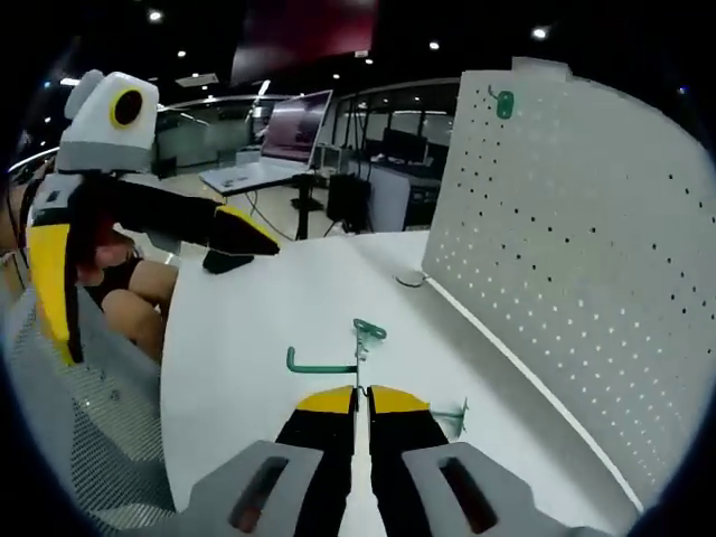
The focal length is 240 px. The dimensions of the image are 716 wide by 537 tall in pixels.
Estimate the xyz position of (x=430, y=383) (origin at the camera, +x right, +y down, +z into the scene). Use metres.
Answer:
(0.076, 0.118, 0.235)

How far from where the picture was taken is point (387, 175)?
86.41 inches

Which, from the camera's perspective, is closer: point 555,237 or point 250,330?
point 555,237

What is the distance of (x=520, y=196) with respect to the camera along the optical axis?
0.751ft

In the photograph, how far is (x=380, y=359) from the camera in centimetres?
25.8

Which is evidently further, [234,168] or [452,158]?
[234,168]

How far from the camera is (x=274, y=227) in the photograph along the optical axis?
2.432 meters

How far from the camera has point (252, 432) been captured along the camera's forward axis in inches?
6.29

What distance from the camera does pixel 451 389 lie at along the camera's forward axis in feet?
0.748

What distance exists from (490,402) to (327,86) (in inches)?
244.33

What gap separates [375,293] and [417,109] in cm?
475.5

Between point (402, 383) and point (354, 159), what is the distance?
9.892 ft

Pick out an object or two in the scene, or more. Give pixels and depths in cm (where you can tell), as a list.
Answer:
- green wire hook [322, 369]
- white table [252, 319]: 28.0 cm
- black mouse [227, 262]: 35.5 cm

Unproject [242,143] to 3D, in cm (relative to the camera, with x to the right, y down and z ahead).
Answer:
(-281.7, -314.4, 444.1)

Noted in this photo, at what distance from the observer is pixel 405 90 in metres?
3.698

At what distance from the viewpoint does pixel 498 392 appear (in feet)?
0.735

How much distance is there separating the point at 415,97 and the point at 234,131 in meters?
4.107

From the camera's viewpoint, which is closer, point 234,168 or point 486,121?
point 486,121
